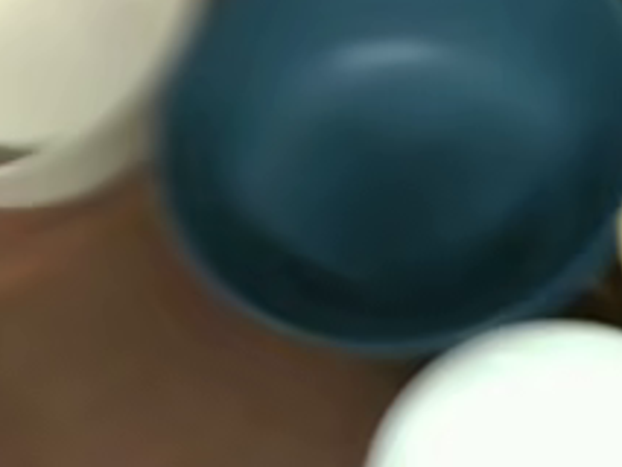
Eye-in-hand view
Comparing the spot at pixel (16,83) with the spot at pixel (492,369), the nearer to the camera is the spot at pixel (492,369).
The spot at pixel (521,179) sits 36.9 cm from the camera.
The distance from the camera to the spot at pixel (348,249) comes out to 36.9 cm.
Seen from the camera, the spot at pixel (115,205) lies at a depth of 39.5 cm.
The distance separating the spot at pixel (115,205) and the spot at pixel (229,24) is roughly 9.2 cm.
